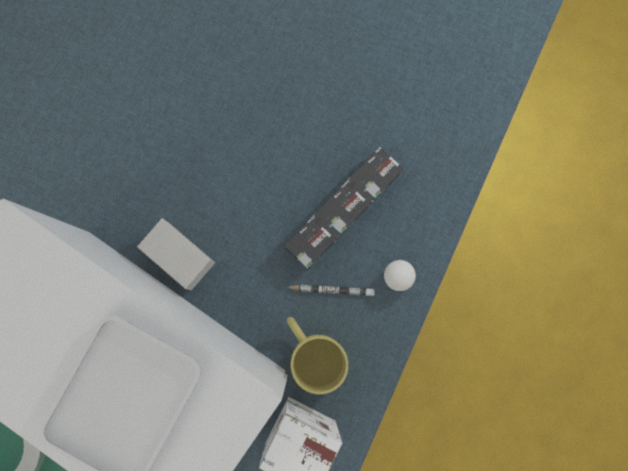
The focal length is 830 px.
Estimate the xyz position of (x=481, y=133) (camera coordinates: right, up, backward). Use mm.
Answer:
(240, 147, -1197)

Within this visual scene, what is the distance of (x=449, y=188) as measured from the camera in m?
1.188

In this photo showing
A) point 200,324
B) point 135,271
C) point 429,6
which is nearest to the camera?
point 200,324

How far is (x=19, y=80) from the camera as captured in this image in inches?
47.06

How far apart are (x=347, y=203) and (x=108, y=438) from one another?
0.485 metres

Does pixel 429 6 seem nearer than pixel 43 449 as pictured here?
No

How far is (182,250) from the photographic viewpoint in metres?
1.113

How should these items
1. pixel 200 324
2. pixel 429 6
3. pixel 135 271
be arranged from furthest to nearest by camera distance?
pixel 429 6
pixel 135 271
pixel 200 324

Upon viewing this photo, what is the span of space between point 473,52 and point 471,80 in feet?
0.139

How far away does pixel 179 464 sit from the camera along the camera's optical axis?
81.2 centimetres

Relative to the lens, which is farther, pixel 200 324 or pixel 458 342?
pixel 458 342

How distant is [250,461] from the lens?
45.17 inches

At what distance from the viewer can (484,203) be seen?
1858 millimetres

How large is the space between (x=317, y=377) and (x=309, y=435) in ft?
0.684

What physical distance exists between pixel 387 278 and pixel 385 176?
0.141 meters

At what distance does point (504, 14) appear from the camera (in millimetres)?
1214

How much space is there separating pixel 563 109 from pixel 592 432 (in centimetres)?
71.7

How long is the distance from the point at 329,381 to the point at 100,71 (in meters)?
0.556

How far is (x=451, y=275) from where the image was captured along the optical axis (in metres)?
1.841

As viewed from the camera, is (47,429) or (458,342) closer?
(47,429)

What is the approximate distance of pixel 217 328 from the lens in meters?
1.067

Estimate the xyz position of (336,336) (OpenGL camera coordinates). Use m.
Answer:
(0.032, -0.142, -1.166)

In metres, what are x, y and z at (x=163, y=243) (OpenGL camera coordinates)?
(-0.203, -0.012, -1.114)
